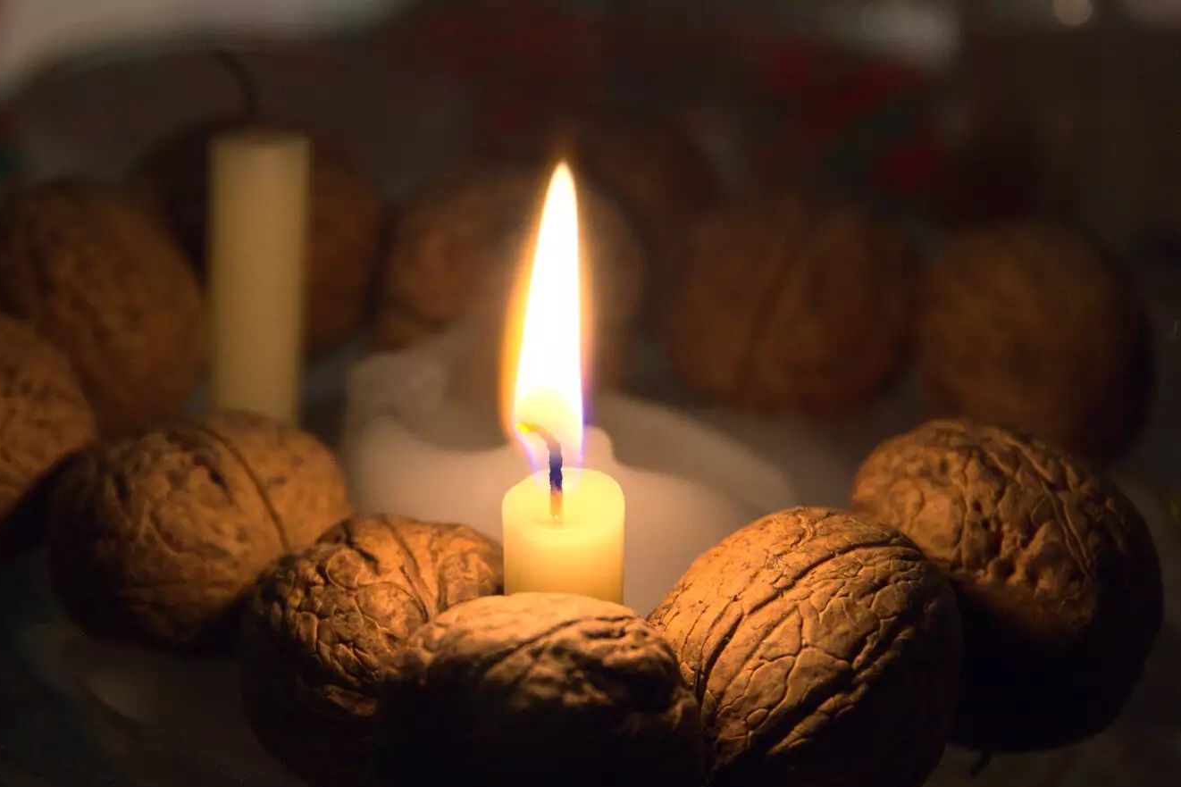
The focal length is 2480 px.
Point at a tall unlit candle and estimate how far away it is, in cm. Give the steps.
Pixel: (257, 271)
Endpoints: (257, 411), (260, 130)
Size in pixels = sqrt((260 - 257)**2 + (411 - 130)**2) = 281 px
Actual size ~ 4.1 cm
Depth = focal length * actual size / size in pixels = 2480 * 4.1 / 281 = 36.2 cm
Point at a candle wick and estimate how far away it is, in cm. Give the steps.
Pixel: (551, 469)
Endpoints: (540, 425), (563, 521)
Size in pixels = sqrt((563 - 540)**2 + (521 - 425)**2) = 99 px
Actual size ~ 1.1 cm
Depth = focal length * actual size / size in pixels = 2480 * 1.1 / 99 = 27.6 cm
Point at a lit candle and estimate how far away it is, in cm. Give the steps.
Pixel: (553, 431)
Endpoints: (557, 169), (565, 590)
Size in pixels = sqrt((565 - 557)**2 + (590 - 169)**2) = 421 px
Actual size ~ 4.8 cm
Depth = focal length * actual size / size in pixels = 2480 * 4.8 / 421 = 28.3 cm
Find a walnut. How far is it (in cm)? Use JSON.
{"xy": [815, 677], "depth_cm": 26.4}
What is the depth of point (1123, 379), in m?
0.35
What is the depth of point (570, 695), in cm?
24.9
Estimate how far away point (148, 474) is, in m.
0.30
